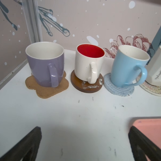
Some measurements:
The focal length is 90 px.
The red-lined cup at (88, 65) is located 16.2 cm from the end effector's fingertips.
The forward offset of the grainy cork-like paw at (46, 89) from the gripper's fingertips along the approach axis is 14.7 cm.
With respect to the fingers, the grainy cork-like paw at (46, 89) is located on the left.
